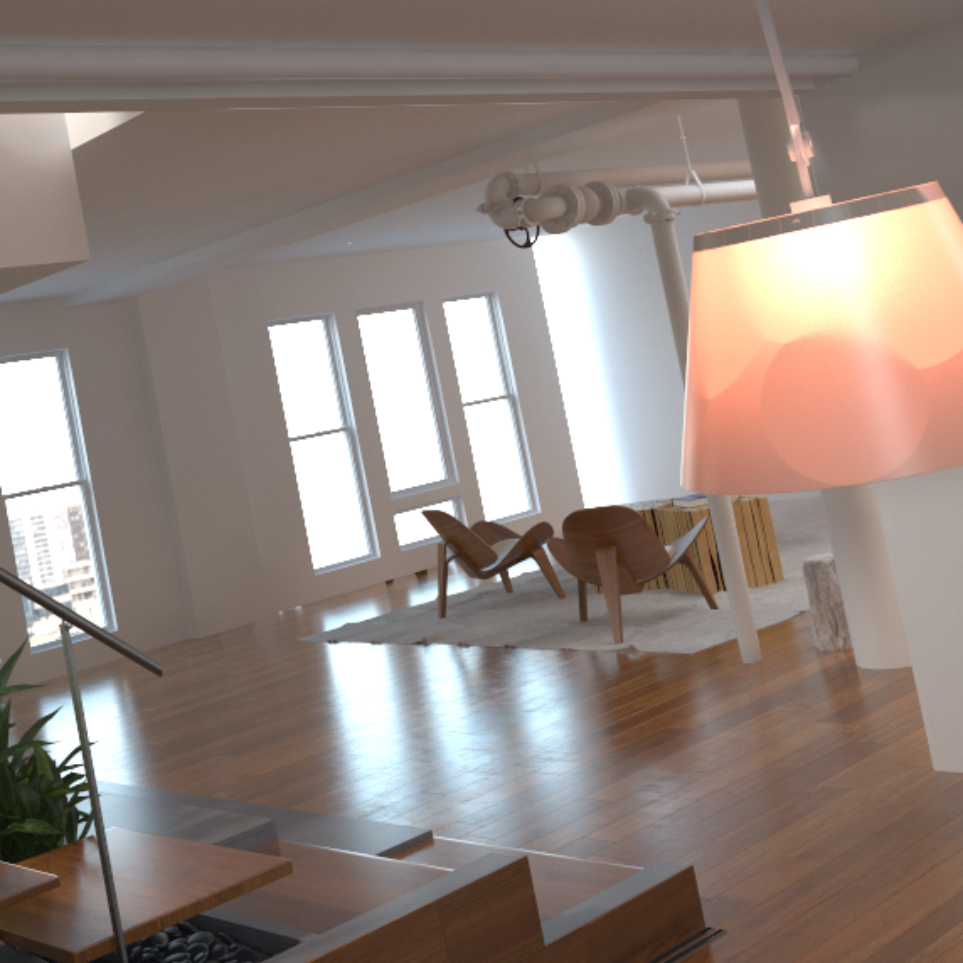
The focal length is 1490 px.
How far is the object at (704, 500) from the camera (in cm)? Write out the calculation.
Edge pixels: (671, 503), (746, 497)
Physical size ~ 46.9 cm
Size in pixels = sqrt((746 - 671)**2 + (503 - 497)**2) = 75 px
Depth = focal length * physical size / size in pixels = 1490 * 46.9 / 75 = 931.7 cm
